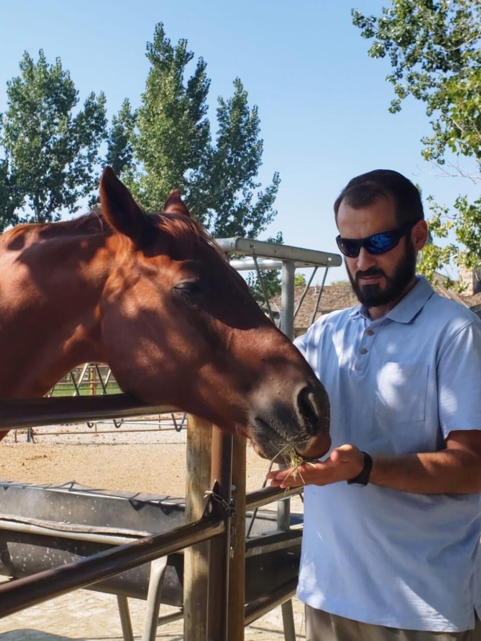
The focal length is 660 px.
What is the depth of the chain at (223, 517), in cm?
214.1
